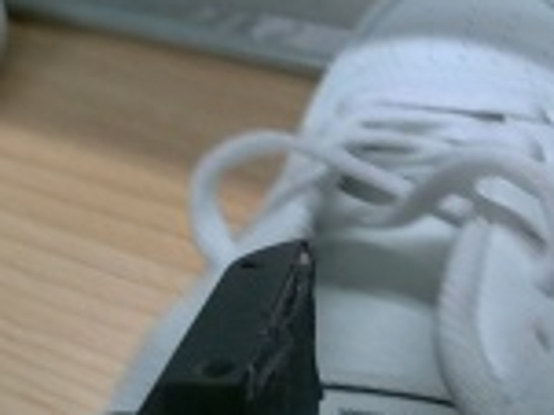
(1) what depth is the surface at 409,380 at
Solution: 11.5 cm
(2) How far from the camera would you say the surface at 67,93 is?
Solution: 32.9 cm
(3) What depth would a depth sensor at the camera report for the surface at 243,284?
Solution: 9.2 cm
